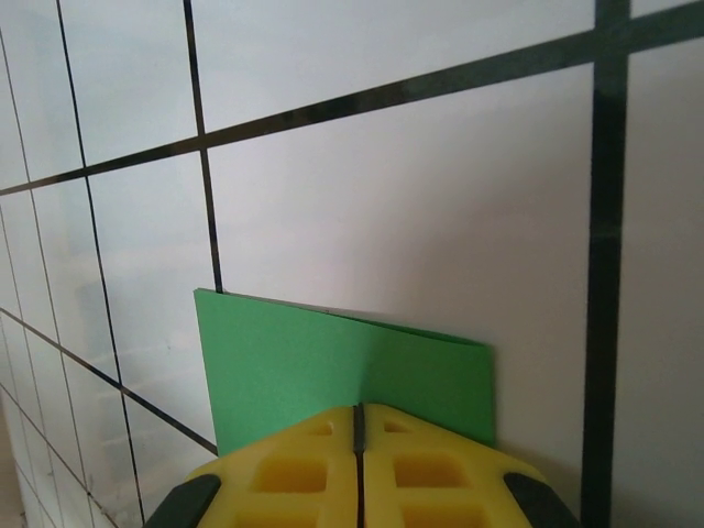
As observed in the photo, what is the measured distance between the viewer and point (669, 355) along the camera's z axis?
0.181ft

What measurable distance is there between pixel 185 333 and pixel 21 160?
19.8 cm

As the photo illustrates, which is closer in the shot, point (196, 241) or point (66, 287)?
point (196, 241)

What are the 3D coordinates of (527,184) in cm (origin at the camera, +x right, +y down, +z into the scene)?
(2.6, -1.2, 6.3)

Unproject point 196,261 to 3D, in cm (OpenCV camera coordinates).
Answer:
(-4.8, -0.2, 13.4)

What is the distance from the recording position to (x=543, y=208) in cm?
6.3

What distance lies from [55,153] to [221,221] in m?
0.15

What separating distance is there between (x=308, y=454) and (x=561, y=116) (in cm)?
6.3

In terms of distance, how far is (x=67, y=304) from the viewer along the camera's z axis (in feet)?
0.79

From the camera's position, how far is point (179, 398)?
160 mm

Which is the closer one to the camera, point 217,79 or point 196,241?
point 217,79

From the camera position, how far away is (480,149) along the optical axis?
6.7cm

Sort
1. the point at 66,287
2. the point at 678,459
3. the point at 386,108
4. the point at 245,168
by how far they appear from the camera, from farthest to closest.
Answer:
the point at 66,287 → the point at 245,168 → the point at 386,108 → the point at 678,459

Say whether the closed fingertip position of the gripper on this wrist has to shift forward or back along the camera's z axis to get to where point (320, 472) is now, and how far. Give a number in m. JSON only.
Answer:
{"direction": "back", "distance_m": 0.022}

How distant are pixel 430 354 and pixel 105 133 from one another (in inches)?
6.07

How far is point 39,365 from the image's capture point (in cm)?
32.4

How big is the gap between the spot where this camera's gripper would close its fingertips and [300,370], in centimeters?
2.2

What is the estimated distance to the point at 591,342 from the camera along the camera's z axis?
2.41 inches

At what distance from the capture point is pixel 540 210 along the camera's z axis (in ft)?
0.21

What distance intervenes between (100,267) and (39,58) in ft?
0.34

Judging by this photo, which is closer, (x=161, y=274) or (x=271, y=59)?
(x=271, y=59)

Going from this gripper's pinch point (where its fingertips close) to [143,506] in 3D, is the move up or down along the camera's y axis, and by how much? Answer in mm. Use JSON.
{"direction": "down", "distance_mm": 83}

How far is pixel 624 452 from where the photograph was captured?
0.06 m

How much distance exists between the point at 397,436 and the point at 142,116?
0.422ft

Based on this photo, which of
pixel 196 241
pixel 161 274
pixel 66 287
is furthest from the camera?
pixel 66 287

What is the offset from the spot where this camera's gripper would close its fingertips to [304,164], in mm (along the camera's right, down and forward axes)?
(-12, -57, 1)

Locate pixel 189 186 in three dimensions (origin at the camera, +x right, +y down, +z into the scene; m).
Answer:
(-0.048, -0.024, 0.129)
